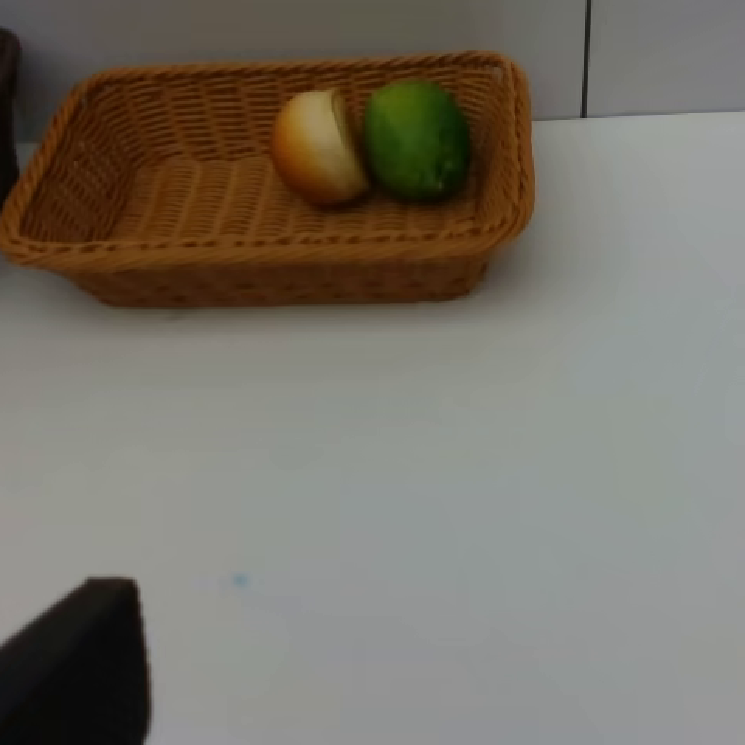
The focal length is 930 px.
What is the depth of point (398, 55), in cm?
59.9
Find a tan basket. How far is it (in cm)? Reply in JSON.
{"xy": [151, 197], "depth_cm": 58.5}
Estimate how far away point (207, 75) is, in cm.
57.4
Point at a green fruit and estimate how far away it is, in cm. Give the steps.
Pixel: (416, 131)
Edges: (417, 81), (417, 199)
Size in pixels = 199 - 81 = 118 px
Physical size ~ 6.7 cm
Depth = focal length * physical size / size in pixels = 930 * 6.7 / 118 = 52.8 cm
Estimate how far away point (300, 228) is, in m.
0.551
